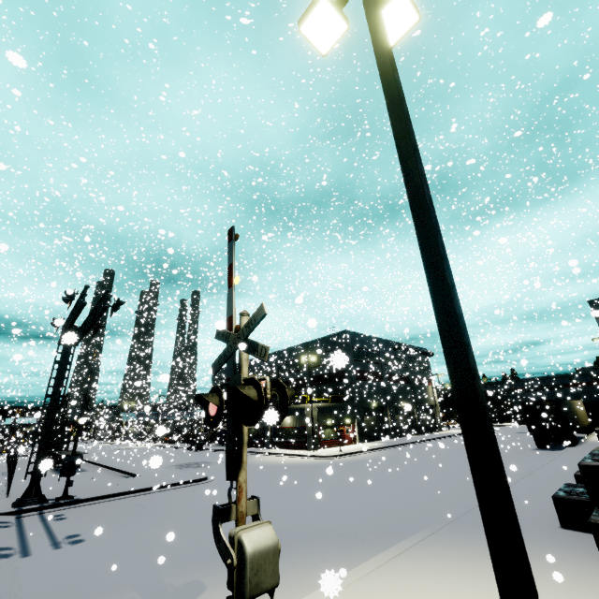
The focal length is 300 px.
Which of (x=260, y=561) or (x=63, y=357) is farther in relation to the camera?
(x=63, y=357)

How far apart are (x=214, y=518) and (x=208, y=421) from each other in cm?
153

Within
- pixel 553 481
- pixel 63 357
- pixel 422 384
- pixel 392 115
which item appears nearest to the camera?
pixel 392 115

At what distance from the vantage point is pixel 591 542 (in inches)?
292

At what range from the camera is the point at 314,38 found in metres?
5.52

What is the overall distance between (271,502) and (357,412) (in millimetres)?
27894

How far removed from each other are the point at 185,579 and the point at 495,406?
293 feet

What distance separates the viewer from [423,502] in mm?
12508

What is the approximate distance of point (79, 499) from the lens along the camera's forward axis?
15.2 m

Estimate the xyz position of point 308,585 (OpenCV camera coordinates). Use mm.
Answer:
(199, 6392, 6695)

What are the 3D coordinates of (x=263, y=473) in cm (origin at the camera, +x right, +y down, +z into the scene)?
(-261, 1260, 2173)

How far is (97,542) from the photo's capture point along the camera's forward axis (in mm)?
9977

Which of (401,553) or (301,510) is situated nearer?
(401,553)

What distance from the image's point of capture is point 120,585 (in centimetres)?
714

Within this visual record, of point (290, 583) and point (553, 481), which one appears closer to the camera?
point (290, 583)

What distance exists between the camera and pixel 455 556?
706cm

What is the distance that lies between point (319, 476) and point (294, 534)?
1029cm

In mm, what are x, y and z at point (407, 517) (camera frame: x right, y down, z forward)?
(3897, 7845, 10797)

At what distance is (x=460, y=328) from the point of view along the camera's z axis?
2486 mm

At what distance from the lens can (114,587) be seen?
23.2 feet

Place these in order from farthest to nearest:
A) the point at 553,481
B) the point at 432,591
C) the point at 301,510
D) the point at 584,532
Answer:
the point at 553,481 > the point at 301,510 > the point at 584,532 > the point at 432,591

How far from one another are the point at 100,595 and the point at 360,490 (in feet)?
37.8

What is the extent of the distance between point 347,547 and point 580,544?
5.75 meters
